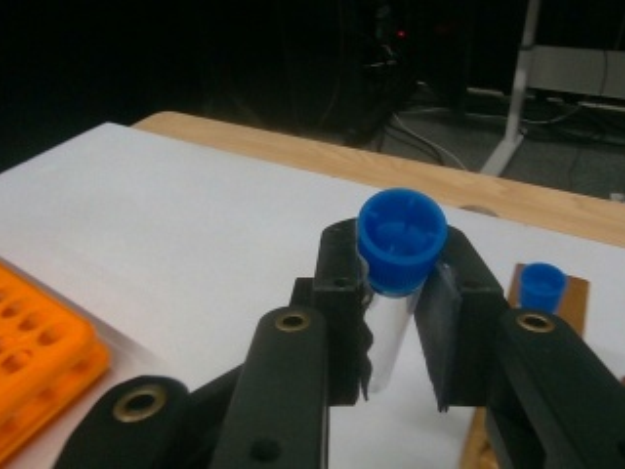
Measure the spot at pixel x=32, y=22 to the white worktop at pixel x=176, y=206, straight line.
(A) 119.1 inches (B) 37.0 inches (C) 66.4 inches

B

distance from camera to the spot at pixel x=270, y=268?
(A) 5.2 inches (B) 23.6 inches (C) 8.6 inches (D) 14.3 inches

D

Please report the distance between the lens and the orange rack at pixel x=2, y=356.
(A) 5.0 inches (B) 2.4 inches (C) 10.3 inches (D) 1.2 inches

C

